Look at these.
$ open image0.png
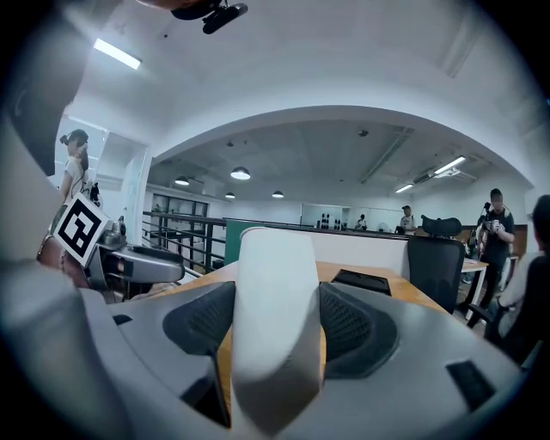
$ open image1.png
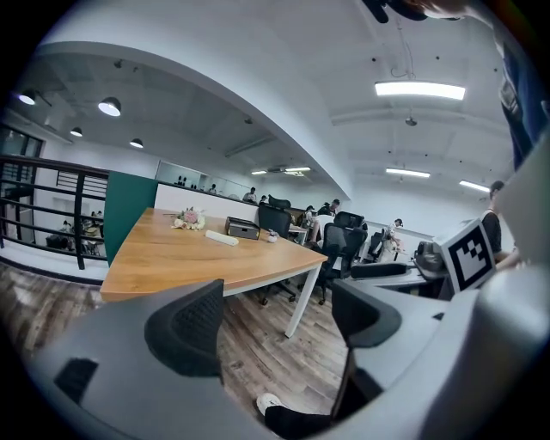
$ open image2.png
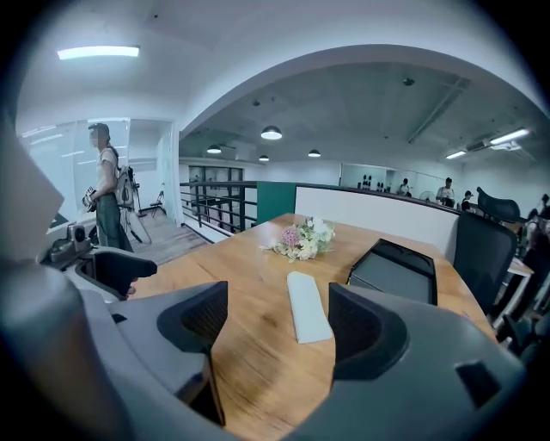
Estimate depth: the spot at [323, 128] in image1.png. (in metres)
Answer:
Approx. 2.45 m.
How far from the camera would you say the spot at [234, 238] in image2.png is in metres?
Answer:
Approx. 0.55 m.
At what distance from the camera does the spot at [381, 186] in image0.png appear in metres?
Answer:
Approx. 4.33 m.
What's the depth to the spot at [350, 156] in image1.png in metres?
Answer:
Approx. 3.72 m.
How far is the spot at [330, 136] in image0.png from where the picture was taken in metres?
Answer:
Approx. 2.81 m.
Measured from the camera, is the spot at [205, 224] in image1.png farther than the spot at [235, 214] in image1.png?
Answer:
Nope.
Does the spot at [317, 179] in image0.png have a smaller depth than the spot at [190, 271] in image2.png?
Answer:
Nope.
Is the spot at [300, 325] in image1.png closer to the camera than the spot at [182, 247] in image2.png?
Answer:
Yep.
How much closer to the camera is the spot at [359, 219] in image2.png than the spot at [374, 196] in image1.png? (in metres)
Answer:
3.43 m.
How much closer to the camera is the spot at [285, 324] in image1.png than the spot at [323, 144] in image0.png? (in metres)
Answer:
2.16 m.
